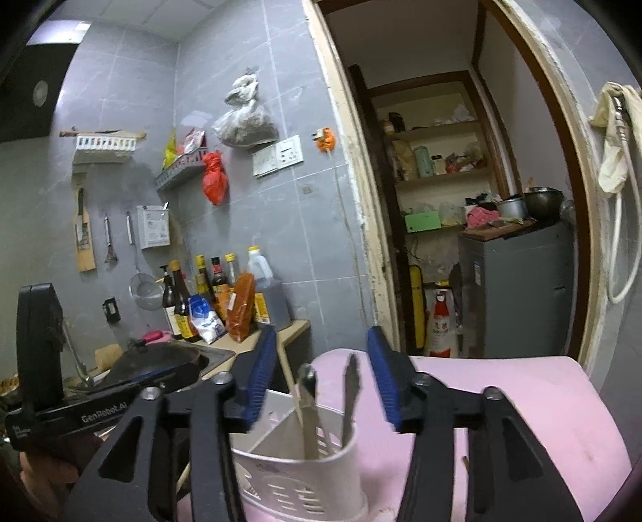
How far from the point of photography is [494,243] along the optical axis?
76.7cm

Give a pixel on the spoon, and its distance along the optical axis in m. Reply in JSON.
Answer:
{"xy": [309, 406], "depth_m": 0.174}

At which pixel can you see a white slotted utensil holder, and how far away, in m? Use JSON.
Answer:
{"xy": [304, 478], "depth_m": 0.116}

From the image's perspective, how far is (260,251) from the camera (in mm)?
777

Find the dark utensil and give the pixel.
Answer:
[351, 385]

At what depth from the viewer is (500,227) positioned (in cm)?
83.4

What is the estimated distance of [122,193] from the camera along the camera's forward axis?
2.220ft

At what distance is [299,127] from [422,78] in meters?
1.569

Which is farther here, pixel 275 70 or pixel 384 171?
pixel 384 171

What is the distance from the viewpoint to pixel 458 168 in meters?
1.526

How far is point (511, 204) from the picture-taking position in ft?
3.032

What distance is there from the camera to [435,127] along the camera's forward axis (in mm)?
1473

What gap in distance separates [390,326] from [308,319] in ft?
0.817

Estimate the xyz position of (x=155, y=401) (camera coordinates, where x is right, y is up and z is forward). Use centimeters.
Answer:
(-5.7, -4.6, 6.2)

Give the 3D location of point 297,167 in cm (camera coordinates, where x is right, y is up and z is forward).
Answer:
(-6.0, 28.7, 66.5)

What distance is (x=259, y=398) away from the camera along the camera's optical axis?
81 millimetres

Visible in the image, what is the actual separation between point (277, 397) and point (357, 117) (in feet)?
2.282

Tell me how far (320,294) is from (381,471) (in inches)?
21.65

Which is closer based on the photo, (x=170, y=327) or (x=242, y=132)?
(x=242, y=132)

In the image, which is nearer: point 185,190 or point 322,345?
point 322,345
